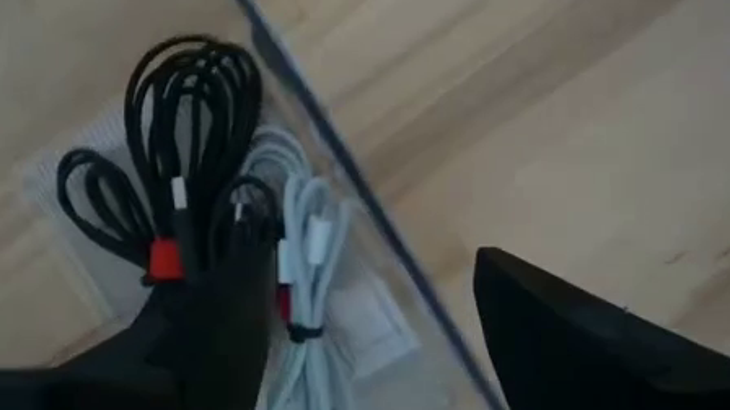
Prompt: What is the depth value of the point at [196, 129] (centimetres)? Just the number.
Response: 22.4

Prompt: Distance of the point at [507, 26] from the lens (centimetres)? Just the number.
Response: 23.1

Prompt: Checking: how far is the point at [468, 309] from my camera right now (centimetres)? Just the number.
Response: 24.0

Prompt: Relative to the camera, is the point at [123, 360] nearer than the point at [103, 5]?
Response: Yes

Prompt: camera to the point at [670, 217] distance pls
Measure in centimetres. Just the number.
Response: 23.7

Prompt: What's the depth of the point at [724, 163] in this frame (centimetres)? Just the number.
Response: 23.6

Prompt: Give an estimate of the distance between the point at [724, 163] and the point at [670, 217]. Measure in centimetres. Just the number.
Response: 3.3

